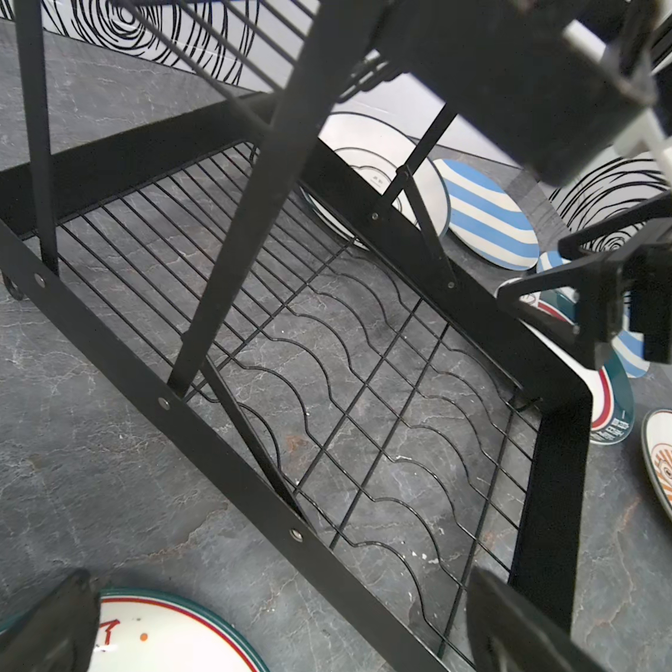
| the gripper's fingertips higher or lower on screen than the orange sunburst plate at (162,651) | Higher. |
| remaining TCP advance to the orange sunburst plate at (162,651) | 0.053 m. |
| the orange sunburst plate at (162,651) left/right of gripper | Left. |
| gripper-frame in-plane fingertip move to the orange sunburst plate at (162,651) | Left 0.061 m and down 0.124 m. |
